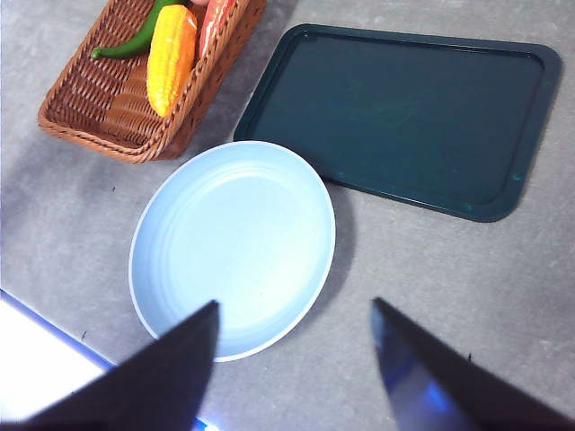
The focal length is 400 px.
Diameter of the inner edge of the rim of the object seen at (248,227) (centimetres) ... 18
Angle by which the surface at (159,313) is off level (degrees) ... 63
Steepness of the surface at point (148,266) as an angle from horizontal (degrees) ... 66
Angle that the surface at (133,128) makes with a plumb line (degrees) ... 87
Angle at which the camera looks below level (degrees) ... 60
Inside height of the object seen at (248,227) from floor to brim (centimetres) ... 3
